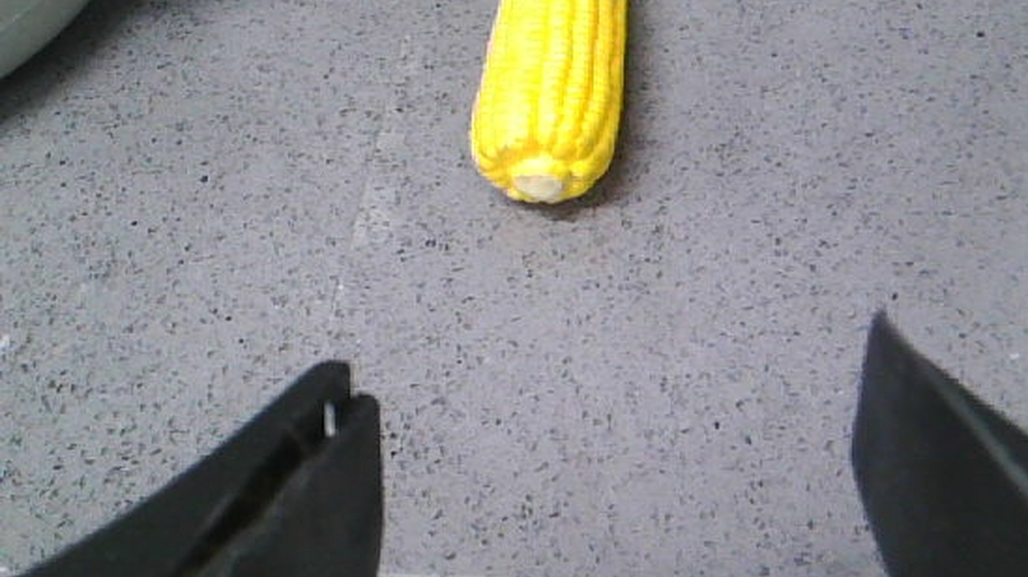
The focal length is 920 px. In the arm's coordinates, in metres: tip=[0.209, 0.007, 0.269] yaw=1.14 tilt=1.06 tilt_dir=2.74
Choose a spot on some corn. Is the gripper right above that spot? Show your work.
Corn: at (557, 32)
Spot straight below the gripper: below the image
Error right in the image: about -0.024 m
Error up in the image: about 0.194 m
Image right, in the arm's axes = (cos(yaw), sin(yaw)) = (cos(1.14), sin(1.14)) = (0.418, 0.909)
Image up, in the arm's axes = (-sin(yaw), cos(yaw)) = (-0.909, 0.418)
Move = error right * image right + error up * image up = -0.024 * (0.418, 0.909) + 0.194 * (-0.909, 0.418) = (-0.186, 0.059) m
Goal = tip + move = (0.209, 0.007) + (-0.186, 0.059) = (0.023, 0.066) m
Length of the move = sqrt((-0.186)^2 + 0.059^2) = 0.195 m
Lined up (within 0.02 m)? 0.195 >= 0.02, so no
